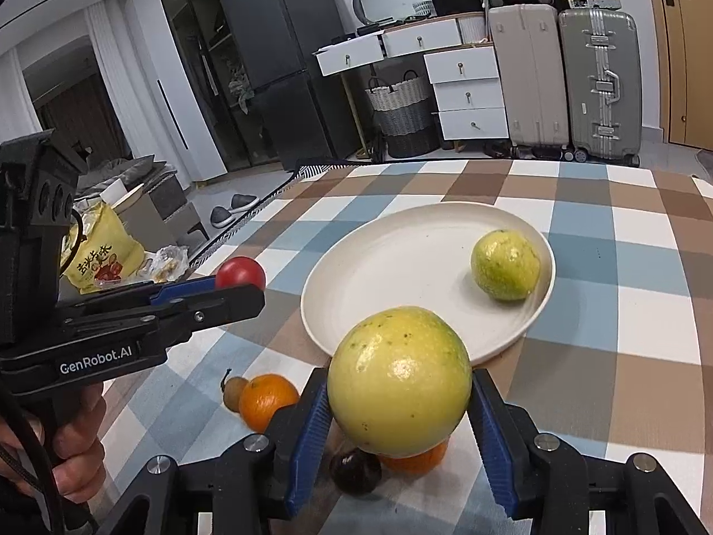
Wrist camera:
Query: If this photo were placed immediately to the left of another photo, would the yellow bag located at (109, 254) be closer to the join than to this photo's outer edge?
Result: no
Query: If the yellow bag located at (109, 254) were pushed directly toward the centre of the photo, which way would it move in the image, right or left?
Result: right
